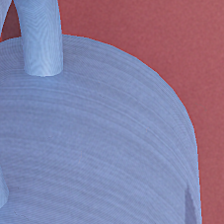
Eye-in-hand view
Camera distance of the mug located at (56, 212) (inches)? Close to 3.3 in.
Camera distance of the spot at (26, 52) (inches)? Close to 4.8 in.
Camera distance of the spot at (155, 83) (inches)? Close to 5.6 in.
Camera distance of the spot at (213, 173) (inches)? Close to 6.6 in.
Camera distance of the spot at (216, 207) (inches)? Close to 6.9 in.
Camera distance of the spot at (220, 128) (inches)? Close to 6.2 in.
